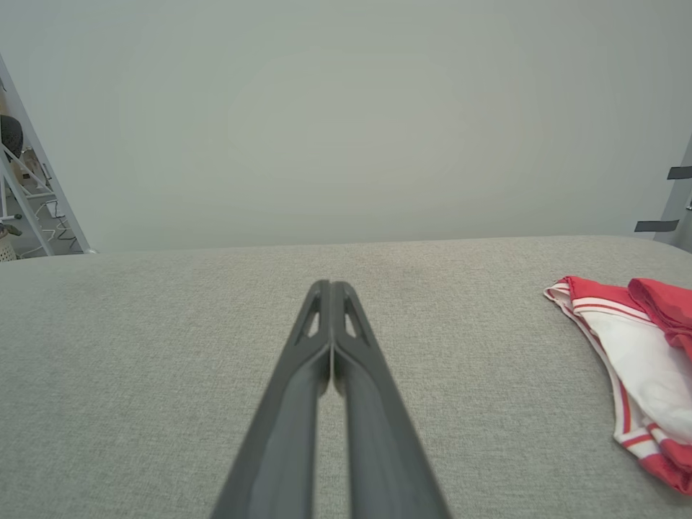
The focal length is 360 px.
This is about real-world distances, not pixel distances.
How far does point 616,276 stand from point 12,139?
124.44 inches

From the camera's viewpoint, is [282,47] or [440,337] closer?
[440,337]

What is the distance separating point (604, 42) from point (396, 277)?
18.08 inches

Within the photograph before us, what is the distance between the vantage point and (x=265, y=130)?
618mm

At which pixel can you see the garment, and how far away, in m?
(681, 375), 0.238 m

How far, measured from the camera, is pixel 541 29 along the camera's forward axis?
1.657ft

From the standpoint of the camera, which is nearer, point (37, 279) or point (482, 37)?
point (37, 279)

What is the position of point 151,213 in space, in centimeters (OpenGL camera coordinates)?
(-42.5, 10.1, -73.9)

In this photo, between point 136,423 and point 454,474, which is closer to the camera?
point 454,474

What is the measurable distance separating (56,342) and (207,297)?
14.9 cm

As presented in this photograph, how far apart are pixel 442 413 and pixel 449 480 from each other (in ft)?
0.140

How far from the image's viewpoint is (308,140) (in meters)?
0.619

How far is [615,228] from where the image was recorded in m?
0.637

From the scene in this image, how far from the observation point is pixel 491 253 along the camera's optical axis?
0.434m

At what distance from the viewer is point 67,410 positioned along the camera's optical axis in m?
0.253

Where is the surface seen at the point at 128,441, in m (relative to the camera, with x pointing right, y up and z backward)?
(-0.149, -0.125, -0.230)

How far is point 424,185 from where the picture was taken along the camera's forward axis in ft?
2.083

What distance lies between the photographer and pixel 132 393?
0.263 metres
